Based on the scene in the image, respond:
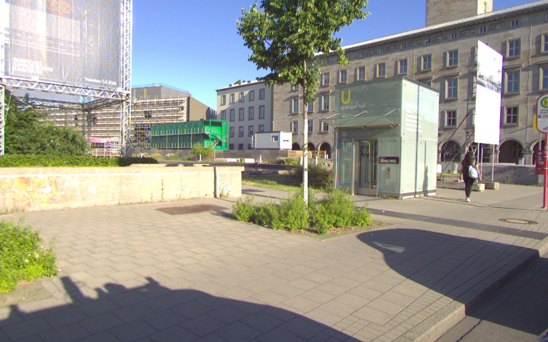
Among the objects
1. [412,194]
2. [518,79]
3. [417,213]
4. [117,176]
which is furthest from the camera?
[518,79]

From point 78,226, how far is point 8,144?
10.4 metres

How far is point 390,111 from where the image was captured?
13.9 metres

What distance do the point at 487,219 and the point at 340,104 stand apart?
294 inches

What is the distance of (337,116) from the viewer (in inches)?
614

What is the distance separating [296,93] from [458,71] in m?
28.8

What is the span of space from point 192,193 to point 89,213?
137 inches

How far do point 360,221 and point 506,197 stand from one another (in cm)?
1051

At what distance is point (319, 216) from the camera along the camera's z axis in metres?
7.69

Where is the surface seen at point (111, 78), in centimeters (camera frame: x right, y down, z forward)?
(-692, -381, 1533)

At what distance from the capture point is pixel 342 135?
15.4 metres

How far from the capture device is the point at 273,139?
63.9 m

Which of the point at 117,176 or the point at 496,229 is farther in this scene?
the point at 117,176

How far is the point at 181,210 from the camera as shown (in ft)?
28.4

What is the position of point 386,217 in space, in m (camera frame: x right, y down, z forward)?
(2.62, 1.06, 9.16)

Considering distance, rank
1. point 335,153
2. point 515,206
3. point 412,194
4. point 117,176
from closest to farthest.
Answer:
point 117,176
point 515,206
point 412,194
point 335,153

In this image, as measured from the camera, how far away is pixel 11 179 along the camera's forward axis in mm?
7379

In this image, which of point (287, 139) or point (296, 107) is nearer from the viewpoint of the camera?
point (287, 139)

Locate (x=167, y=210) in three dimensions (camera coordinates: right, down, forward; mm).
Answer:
(-2468, 882, 8517)

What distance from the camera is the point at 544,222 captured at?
923 centimetres

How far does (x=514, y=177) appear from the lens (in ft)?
86.0

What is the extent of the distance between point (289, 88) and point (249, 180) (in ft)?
195
